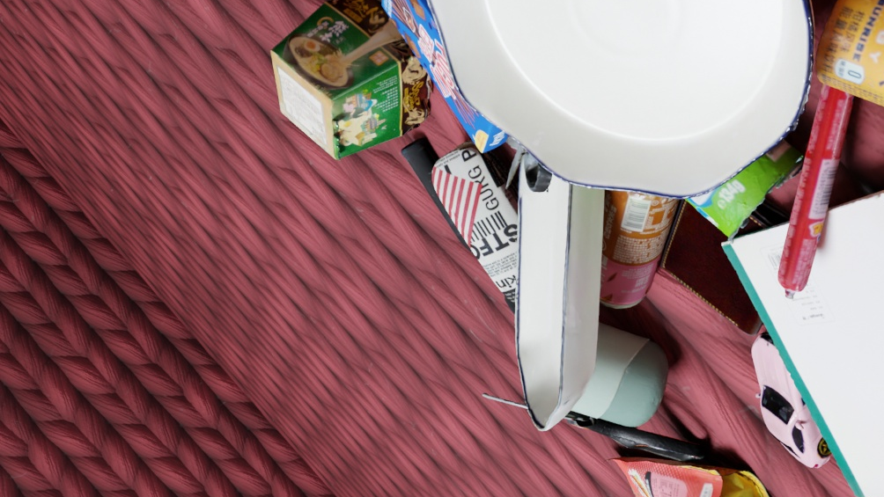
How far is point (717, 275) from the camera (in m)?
0.581
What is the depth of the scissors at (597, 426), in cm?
78.1
